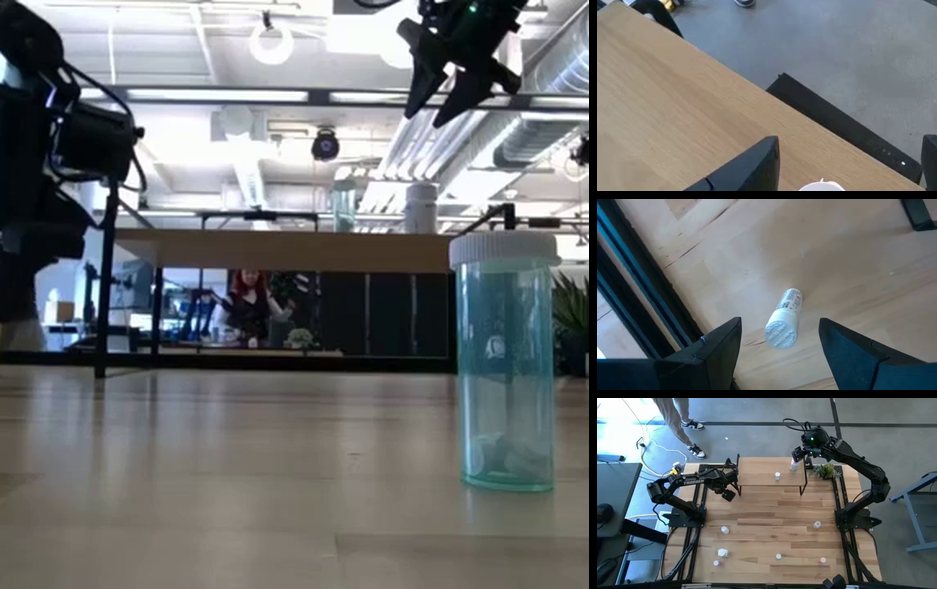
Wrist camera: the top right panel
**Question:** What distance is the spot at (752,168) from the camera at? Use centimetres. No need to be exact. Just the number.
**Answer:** 8

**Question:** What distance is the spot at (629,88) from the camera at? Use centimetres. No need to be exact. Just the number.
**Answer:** 34

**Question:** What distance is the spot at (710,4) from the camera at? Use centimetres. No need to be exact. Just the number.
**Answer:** 170

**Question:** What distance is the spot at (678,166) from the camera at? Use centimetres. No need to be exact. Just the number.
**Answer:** 30

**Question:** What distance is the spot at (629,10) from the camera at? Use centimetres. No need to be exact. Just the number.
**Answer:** 40

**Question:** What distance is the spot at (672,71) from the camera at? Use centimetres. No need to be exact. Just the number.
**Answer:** 35

